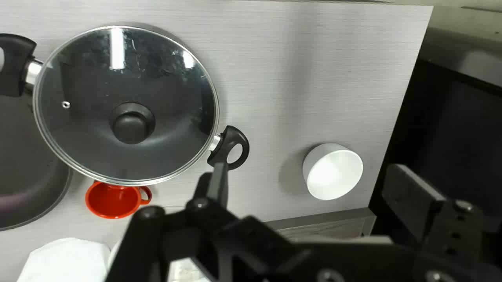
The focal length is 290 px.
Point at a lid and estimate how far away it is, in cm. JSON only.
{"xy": [90, 78], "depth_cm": 37.3}
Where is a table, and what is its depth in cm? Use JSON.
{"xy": [259, 70], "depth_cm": 54.8}
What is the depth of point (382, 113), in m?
0.665
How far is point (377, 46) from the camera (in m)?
0.579
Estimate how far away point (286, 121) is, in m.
0.617
